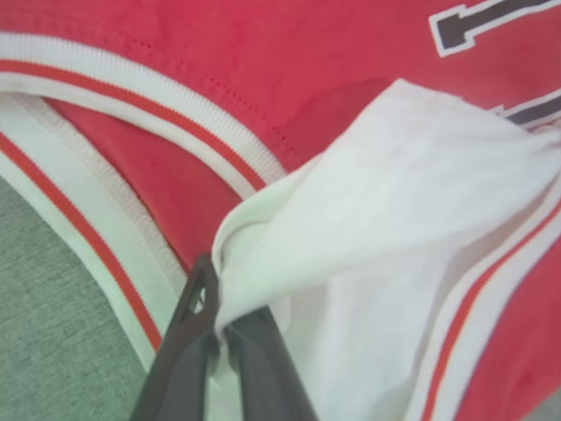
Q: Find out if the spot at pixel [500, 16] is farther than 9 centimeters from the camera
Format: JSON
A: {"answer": true}
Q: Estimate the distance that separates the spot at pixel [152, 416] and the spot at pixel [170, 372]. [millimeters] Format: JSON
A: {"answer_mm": 8}
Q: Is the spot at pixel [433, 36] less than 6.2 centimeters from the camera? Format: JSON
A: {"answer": false}
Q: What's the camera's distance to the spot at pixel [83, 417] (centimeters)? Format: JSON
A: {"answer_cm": 11.4}
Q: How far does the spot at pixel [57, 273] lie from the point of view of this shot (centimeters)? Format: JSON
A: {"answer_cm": 11.3}
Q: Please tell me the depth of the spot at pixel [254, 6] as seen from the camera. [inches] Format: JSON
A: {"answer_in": 4.6}
